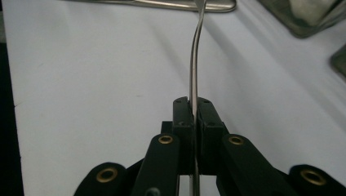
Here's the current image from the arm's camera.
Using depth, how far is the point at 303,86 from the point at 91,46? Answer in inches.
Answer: 7.9 inches.
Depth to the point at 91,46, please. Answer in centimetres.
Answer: 18.4 centimetres.
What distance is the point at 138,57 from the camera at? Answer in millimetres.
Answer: 171 millimetres.
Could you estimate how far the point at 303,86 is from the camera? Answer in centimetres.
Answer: 14.2 centimetres.
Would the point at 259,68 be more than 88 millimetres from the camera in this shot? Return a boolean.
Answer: True
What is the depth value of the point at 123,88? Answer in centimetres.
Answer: 16.0 centimetres.
